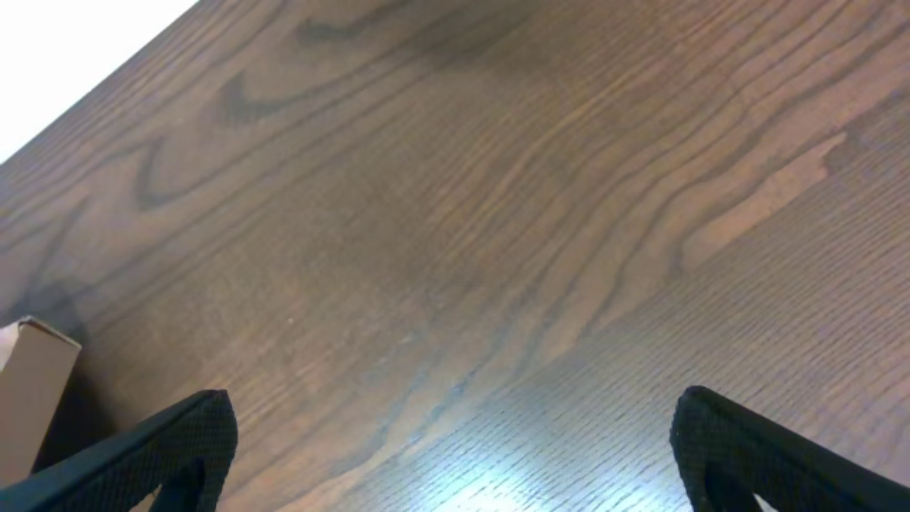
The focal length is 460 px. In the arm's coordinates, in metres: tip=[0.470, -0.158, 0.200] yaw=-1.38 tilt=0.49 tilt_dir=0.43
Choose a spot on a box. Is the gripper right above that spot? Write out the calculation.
Box: pixel (39, 353)
Going straight down, the gripper lands at: (492, 323)
Offset right in the picture ~ -0.298 m
Offset up in the picture ~ -0.024 m
Picture right, in the arm's axes = (cos(yaw), sin(yaw)) = (cos(-1.38), sin(-1.38)) = (0.190, -0.982)
Picture up, in the arm's axes = (-sin(yaw), cos(yaw)) = (0.982, 0.190)
Move = offset right * picture right + offset up * picture up = -0.298 * (0.190, -0.982) + (-0.024) * (0.982, 0.190) = (-0.080, 0.288) m
Goal = tip + move = (0.470, -0.158) + (-0.080, 0.288) = (0.390, 0.130) m
Length of the move = sqrt((-0.080)**2 + 0.288**2) = 0.299 m
Lined up (within 0.02 m)? 0.299 >= 0.02, so no
